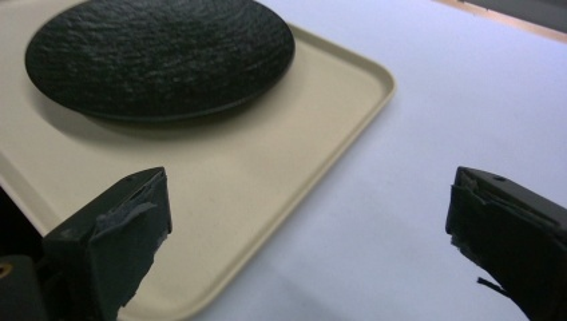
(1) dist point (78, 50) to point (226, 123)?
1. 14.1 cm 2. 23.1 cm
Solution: 1
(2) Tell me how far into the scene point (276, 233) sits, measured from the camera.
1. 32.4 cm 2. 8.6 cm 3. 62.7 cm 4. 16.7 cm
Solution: 4
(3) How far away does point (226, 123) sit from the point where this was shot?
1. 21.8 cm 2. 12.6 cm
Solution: 1
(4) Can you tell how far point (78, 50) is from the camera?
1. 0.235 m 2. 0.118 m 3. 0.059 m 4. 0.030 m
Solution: 1
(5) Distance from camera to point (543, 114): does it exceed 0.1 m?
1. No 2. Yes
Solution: 2
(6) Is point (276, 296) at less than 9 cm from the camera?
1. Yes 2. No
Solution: 2
